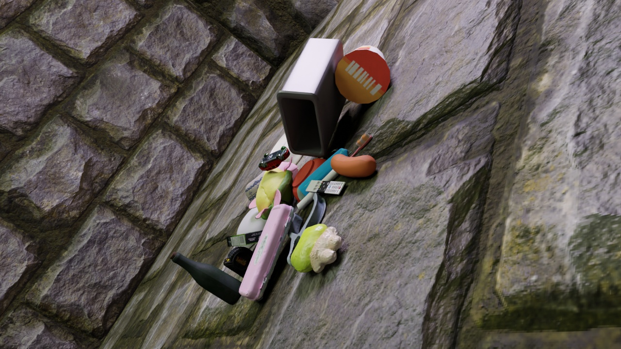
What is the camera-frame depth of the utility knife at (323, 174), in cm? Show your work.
Opposite edges: (297, 195), (346, 149)
Physical span across the line of sight ≈ 14.7 cm
Apparent span = √((346 - 297)² + (195 - 149)²) = 67 px
Focal length ≈ 450 px
Distance from the camera = focal length × physical span / apparent span = 450 × 14.7 / 67 = 98.7 cm
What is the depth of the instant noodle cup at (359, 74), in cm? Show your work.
Opposite edges: (362, 46), (362, 104)
Physical span across the line of sight ≈ 13.8 cm
Apparent span = 104 - 46 = 58 px
Distance from the camera = focal length × physical span / apparent span = 450 × 13.8 / 58 = 107.1 cm
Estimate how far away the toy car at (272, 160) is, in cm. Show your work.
Opposite edges: (258, 166), (290, 152)
Physical span across the line of sight ≈ 8.4 cm
Apparent span = √((290 - 258)² + (166 - 152)²) = 35 px
Distance from the camera = focal length × physical span / apparent span = 450 × 8.4 / 35 = 108.0 cm
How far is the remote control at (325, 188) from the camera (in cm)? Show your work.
Opposite edges: (307, 186), (343, 188)
Physical span across the line of sight ≈ 7.3 cm
Apparent span = √((343 - 307)² + (188 - 186)²) = 36 px
Distance from the camera = focal length × physical span / apparent span = 450 × 7.3 / 36 = 91.2 cm
